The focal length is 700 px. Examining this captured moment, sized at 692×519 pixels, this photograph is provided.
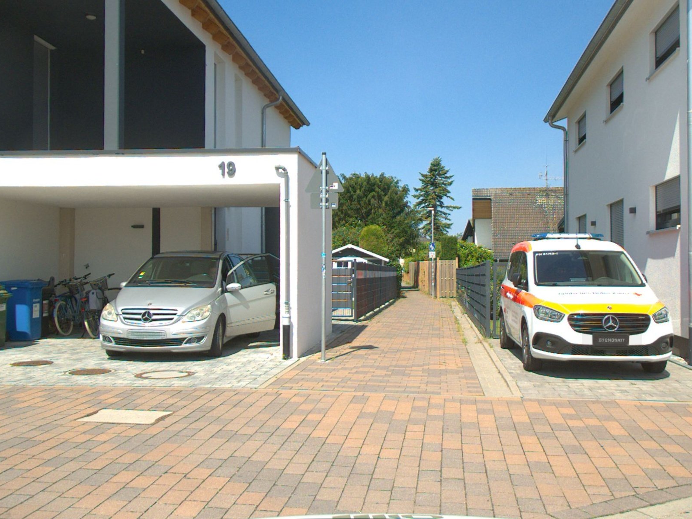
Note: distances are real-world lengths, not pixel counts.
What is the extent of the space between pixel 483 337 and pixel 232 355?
17.8ft

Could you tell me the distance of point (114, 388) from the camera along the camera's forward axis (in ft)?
26.2

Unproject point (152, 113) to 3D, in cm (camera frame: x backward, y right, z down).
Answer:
(-1528, -424, -303)

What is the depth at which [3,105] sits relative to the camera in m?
13.2

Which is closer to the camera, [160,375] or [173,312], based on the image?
[160,375]

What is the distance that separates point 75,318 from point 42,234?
1965 millimetres

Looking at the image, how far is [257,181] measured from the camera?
10.7 m

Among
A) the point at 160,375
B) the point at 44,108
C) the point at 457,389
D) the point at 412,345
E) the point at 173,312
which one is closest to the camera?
the point at 457,389

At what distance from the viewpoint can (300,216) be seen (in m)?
10.7

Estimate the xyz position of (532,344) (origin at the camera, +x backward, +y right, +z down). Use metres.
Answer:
(-9.17, 2.45, 1.07)

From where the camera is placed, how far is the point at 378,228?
36970 millimetres

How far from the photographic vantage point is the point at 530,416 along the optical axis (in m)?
6.54

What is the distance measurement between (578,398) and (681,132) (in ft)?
17.8

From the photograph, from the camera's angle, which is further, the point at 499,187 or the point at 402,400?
the point at 499,187

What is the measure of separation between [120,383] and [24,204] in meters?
7.18

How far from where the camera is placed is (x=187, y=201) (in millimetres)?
13686

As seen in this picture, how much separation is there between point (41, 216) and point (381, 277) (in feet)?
44.5

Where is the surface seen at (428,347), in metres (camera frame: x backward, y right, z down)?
(-12.37, 1.47, 1.49)

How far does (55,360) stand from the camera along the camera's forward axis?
10.3 metres

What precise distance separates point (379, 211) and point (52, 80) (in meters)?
32.0

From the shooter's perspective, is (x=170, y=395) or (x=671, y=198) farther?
(x=671, y=198)

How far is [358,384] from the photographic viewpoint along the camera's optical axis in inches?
319

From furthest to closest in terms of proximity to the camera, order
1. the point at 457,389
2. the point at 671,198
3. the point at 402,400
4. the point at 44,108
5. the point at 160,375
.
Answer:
the point at 44,108, the point at 671,198, the point at 160,375, the point at 457,389, the point at 402,400
